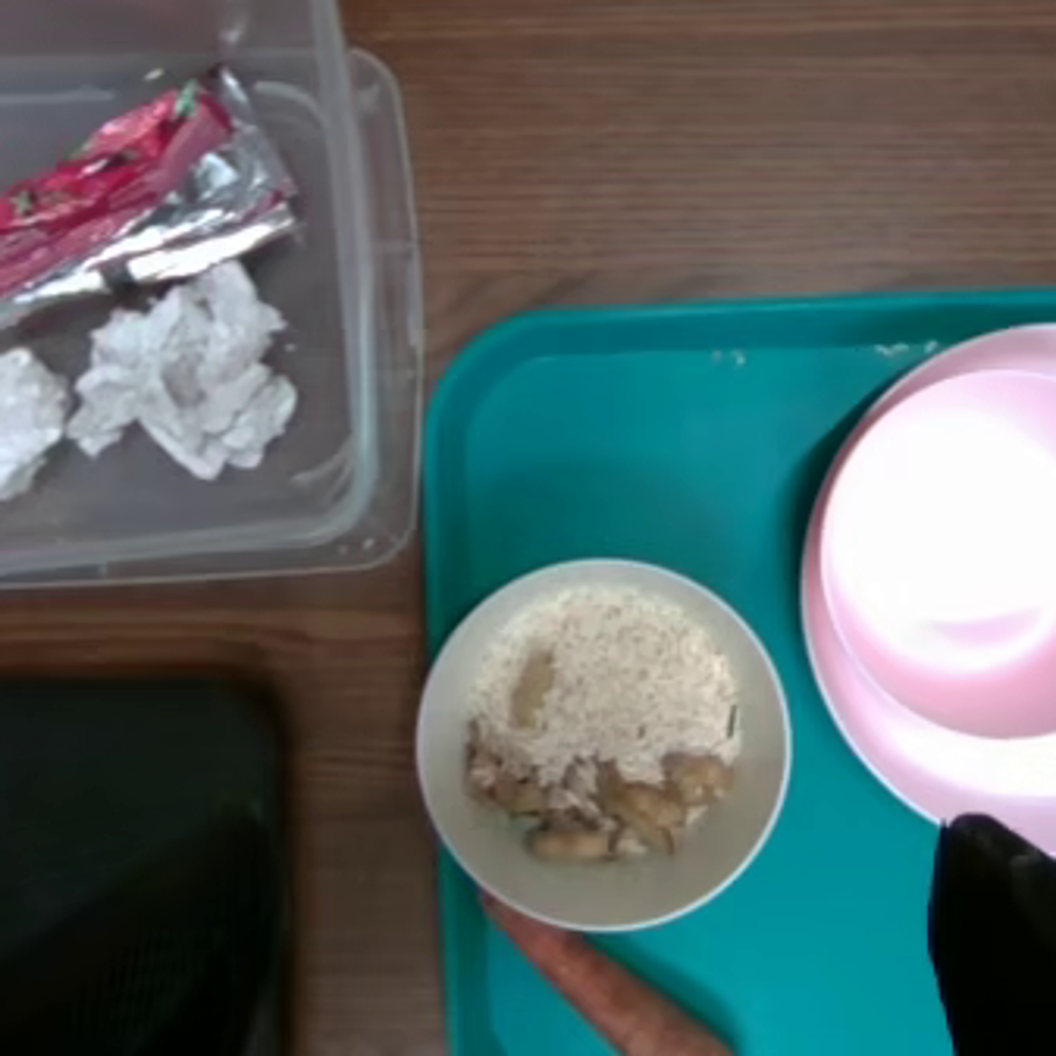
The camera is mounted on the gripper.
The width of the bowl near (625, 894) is 12.2 cm.
